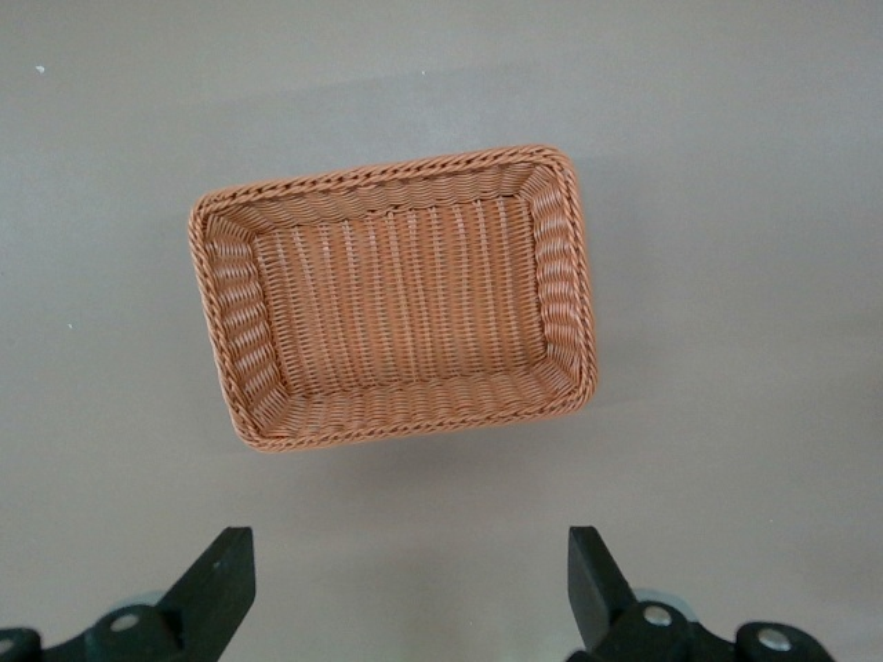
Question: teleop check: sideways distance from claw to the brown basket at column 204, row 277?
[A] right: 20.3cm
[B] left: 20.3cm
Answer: [B]

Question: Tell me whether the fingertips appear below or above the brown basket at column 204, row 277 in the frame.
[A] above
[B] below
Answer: [B]

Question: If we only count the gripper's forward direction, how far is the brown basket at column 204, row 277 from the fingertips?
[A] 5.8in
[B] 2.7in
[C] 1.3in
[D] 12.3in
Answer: [D]

